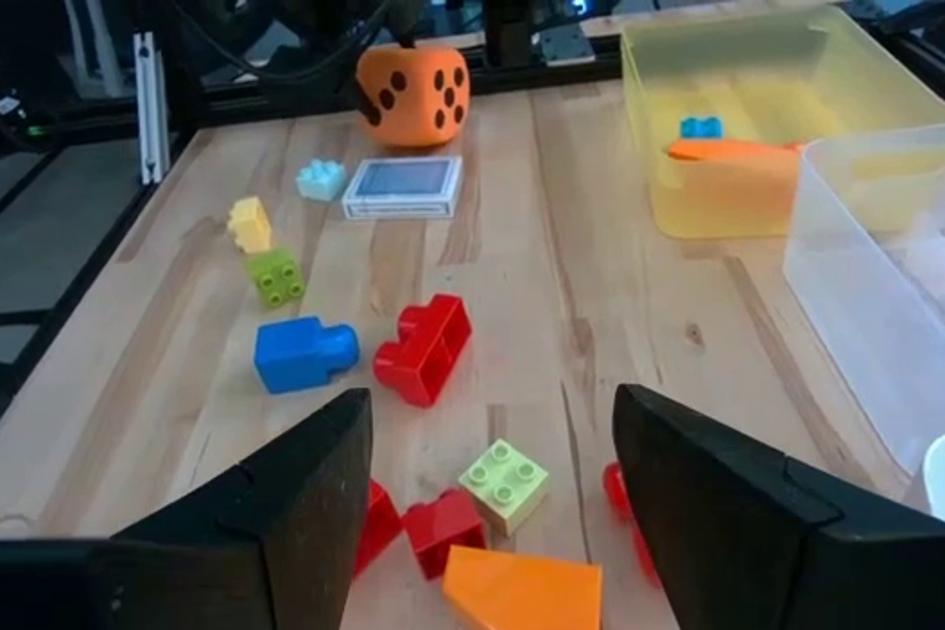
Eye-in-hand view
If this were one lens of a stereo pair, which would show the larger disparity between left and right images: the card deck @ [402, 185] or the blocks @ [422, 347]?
the blocks

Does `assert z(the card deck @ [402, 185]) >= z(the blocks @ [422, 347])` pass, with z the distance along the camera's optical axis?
yes

